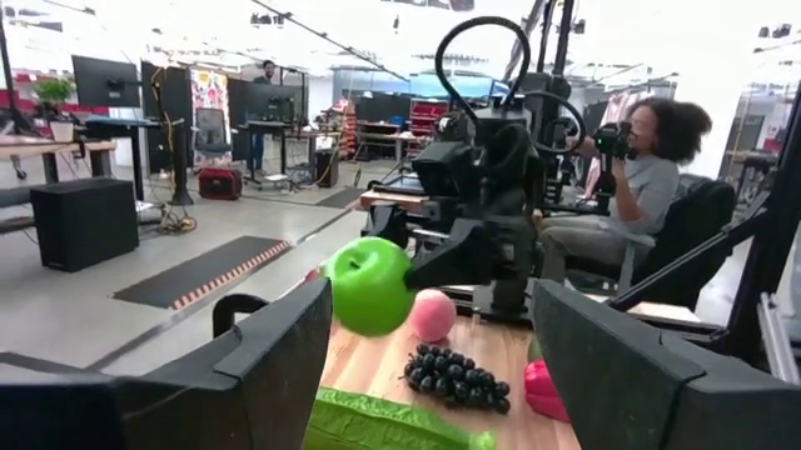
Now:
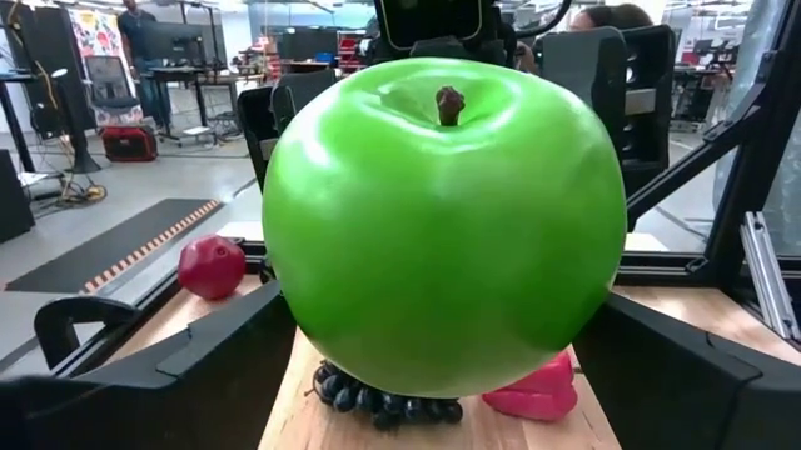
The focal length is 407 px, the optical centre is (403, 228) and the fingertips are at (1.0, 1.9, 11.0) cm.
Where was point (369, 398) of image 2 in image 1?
[445, 384]
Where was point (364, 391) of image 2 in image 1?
[442, 379]
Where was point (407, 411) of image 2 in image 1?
[471, 396]
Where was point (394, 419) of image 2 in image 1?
[461, 401]
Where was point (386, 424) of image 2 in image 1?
[454, 404]
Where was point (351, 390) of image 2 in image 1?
[432, 378]
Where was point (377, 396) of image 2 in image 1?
[451, 384]
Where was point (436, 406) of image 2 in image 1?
[490, 397]
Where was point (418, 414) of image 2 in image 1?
[478, 400]
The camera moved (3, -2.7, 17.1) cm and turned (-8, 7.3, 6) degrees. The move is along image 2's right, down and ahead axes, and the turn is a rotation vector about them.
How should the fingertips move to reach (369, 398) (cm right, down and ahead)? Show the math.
In image 1: (445, 384)
Lens distortion: small
Corrected for the turn = (445, 384) rotated by (8, -7.3, -6) degrees = (405, 319)
Shift in y = 319 - 398 = -79 px
Pixels from centre = 319 - 228 = 91 px
Depth = (focal length · move down - pixels from centre · move ahead) / shift = (407 · (-2.7) - 91 · 17.1) / (-79) = (-1098.9 - 1556.1) / (-79) = -2655 / (-79) = 33.6 cm
Right of the camera = (x - centre x) · depth / focal length = (369 - 403) · 33.6 / 407 = -2.8 cm
Down from the camera = (y - centre y) · depth / focal length = (398 - 228) · 33.6 / 407 = 14.0 cm
Offset = (right, down, depth) - fingertips = (-2.8, 14.0, 33.6) - (1.0, 1.9, 11.0) = (-3.8, 12.1, 22.6) cm
Is that point where the fingertips would close? no
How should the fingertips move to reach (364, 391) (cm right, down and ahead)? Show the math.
In image 1: (442, 379)
Lens distortion: small
Corrected for the turn = (442, 379) rotated by (8, -7.3, -6) degrees = (401, 315)
Shift in y = 315 - 391 = -76 px
Pixels from centre = 315 - 228 = 87 px
Depth = (focal length · move down - pixels from centre · move ahead) / shift = (407 · (-2.7) - 87 · 17.1) / (-76) = (-1098.9 - 1487.7) / (-76) = -2586.6 / (-76) = 34.0 cm
Right of the camera ≈ -3.2 cm
Down from the camera ≈ 13.8 cm
Offset = (right, down, depth) - fingertips = (-3.2, 13.8, 34.0) - (1.0, 1.9, 11.0) = (-4.2, 11.9, 23.0) cm
Is that point where the fingertips would close? no
